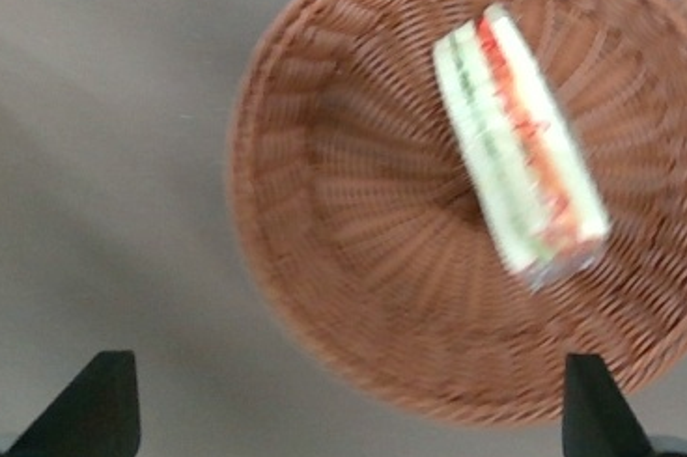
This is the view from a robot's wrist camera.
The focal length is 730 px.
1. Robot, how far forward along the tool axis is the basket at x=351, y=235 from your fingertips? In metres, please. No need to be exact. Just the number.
0.29
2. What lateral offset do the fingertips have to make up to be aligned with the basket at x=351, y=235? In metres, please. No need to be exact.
0.02 left
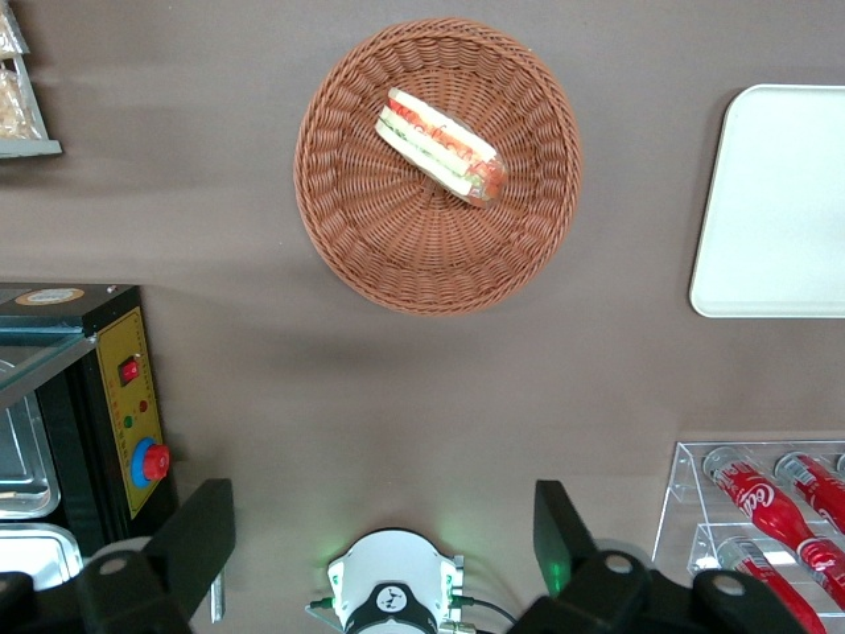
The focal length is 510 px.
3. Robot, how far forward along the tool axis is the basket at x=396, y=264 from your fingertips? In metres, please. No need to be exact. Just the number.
0.44
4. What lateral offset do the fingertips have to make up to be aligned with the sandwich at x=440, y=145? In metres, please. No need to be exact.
0.03 right
